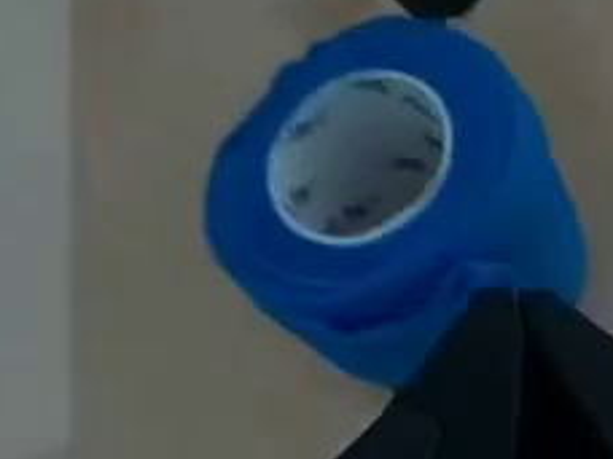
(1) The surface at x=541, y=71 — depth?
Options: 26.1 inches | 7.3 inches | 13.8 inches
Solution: 7.3 inches
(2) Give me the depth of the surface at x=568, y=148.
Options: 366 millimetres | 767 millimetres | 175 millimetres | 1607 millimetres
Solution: 175 millimetres
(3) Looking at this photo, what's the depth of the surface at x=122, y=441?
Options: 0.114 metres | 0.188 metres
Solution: 0.188 metres
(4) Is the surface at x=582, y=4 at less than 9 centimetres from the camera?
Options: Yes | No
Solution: No
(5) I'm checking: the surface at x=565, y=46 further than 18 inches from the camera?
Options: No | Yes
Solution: No
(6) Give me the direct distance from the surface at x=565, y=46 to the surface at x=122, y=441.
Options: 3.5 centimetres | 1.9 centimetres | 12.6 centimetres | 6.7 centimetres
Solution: 12.6 centimetres
